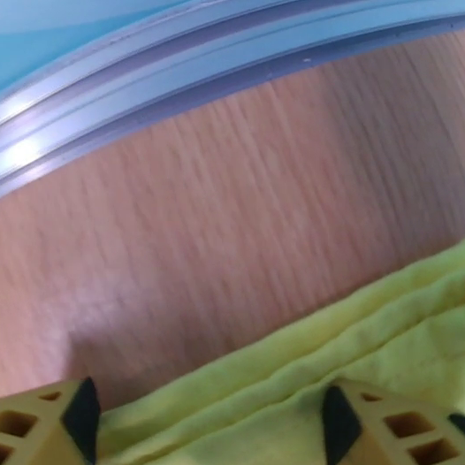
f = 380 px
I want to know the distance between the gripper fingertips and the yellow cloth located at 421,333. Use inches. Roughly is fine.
about 2 inches

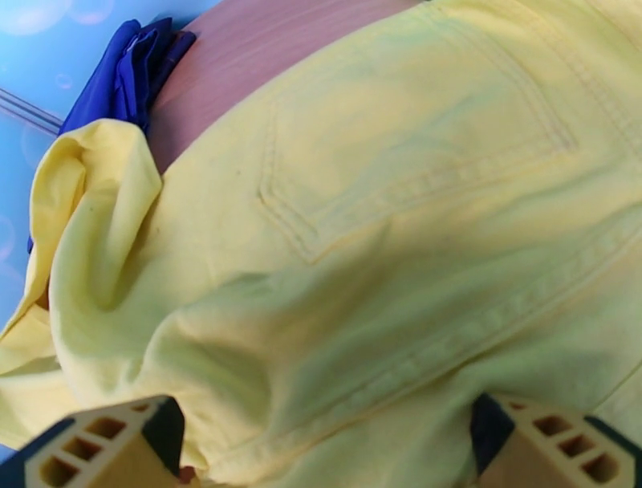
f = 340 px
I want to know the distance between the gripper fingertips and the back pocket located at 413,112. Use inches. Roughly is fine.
about 5 inches

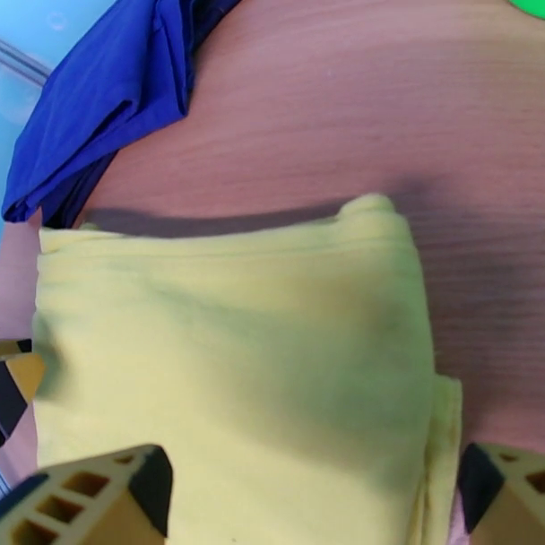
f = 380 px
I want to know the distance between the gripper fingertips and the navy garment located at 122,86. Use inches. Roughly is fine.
about 12 inches

